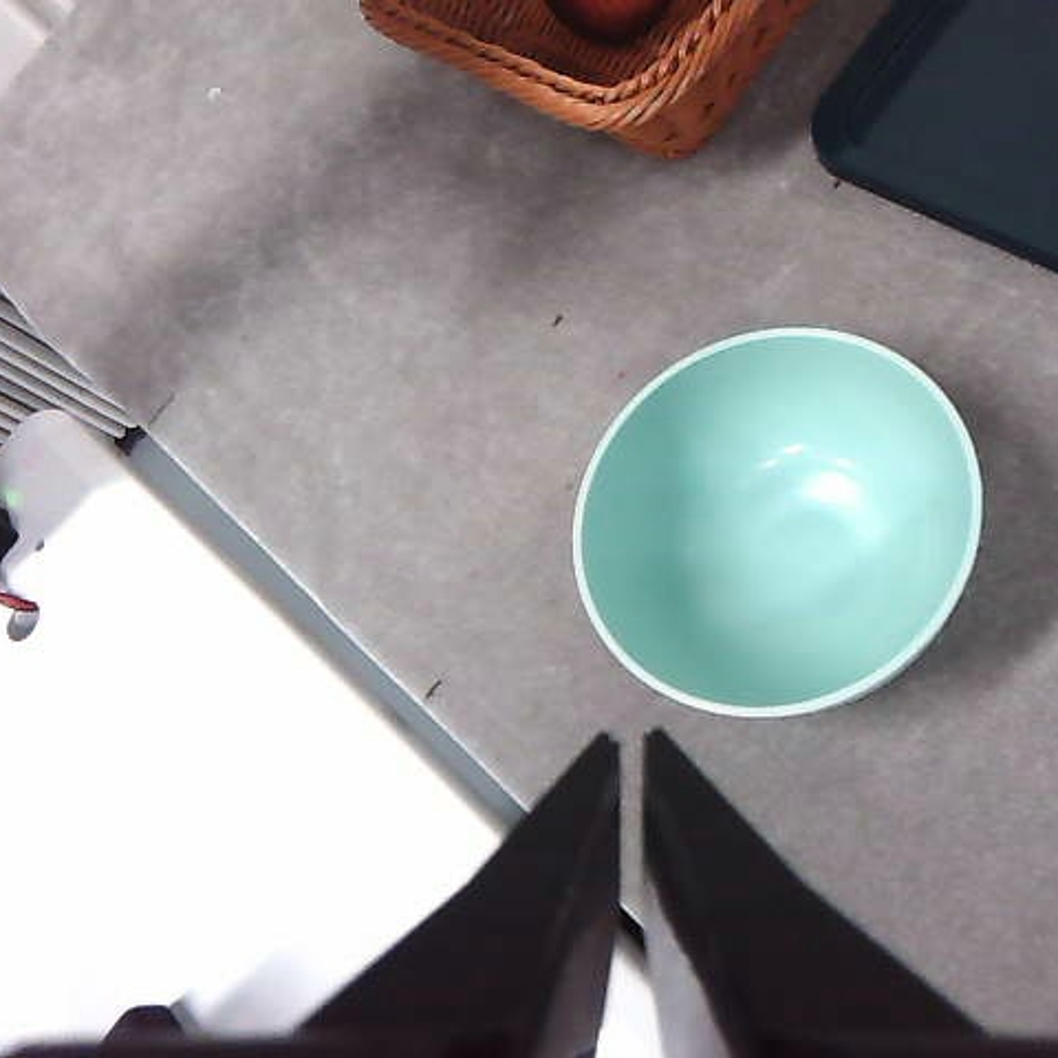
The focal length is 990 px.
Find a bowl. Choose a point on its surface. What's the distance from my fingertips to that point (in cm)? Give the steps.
Where the fingertips would meet: pixel (634, 765), depth ≈ 12.3 cm
Bowl: pixel (779, 521), depth ≈ 33.6 cm
Forward = object depth - fingertip depth = 33.6 - 12.3 = 21.3 cm
Right of the fingertips ≈ 5.1 cm
Down from the fingertips ≈ -3.1 cm
Distance = √(forward² + right² + down²) = √(21.3² + 5.1² + (-3.1)²) = 22.1 cm
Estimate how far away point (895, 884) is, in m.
0.290
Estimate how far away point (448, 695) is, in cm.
36.7
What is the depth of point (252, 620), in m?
0.414
